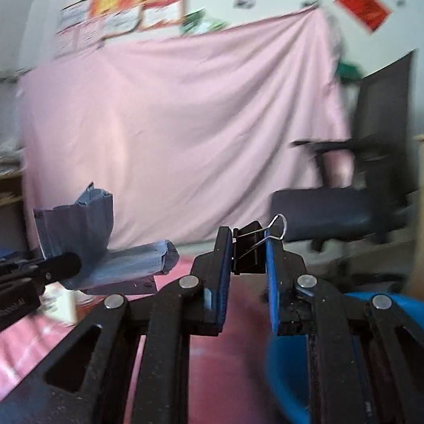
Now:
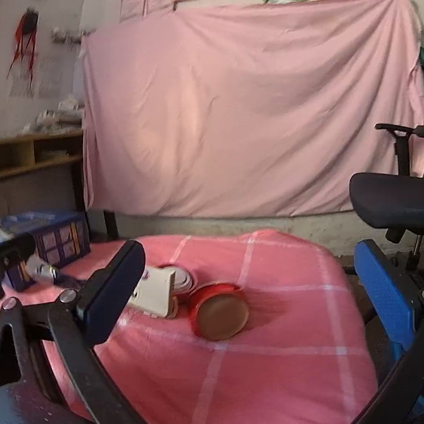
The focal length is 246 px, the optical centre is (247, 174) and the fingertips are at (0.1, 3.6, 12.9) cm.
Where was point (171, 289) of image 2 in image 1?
[76, 305]
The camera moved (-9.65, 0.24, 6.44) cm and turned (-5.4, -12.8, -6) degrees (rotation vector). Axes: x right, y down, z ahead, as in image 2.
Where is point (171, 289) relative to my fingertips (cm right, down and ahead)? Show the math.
In image 1: (76, 305)
Lens distortion: too large to triangulate
Estimated depth ~ 21.8 cm
Right of the camera ~ -7.6 cm
Down from the camera ~ 11.6 cm
Offset = (right, down, depth) - fingertips = (-7.6, 11.6, 21.8) - (0.1, 3.6, 12.9) = (-7.7, 8.0, 8.9) cm
Between the fingers? no
